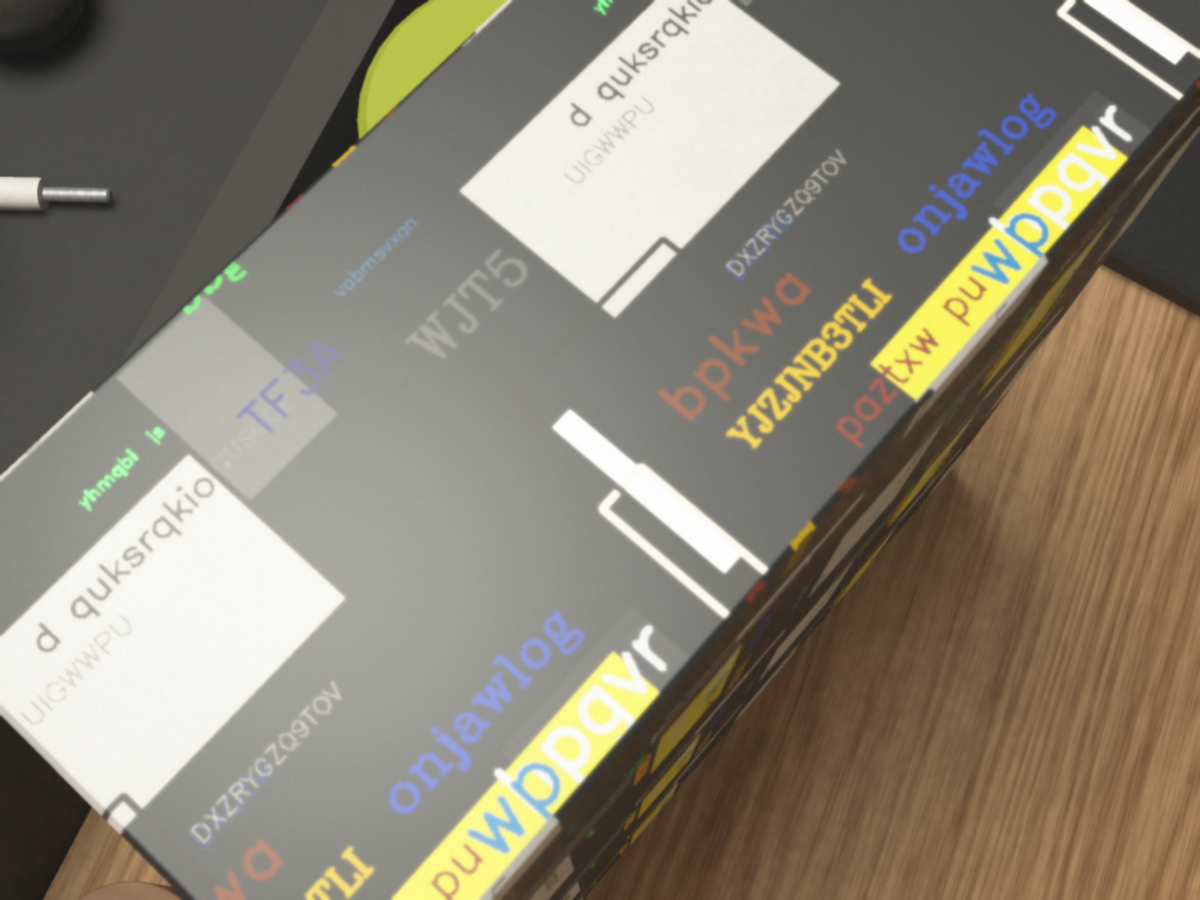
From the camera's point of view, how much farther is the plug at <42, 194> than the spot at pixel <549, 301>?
About 242 millimetres.
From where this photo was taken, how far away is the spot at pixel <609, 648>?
About 142 millimetres.
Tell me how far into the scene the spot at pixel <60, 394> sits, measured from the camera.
About 384 millimetres.
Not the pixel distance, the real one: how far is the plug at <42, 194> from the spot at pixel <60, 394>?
About 55 millimetres.
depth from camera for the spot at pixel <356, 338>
About 152 millimetres.
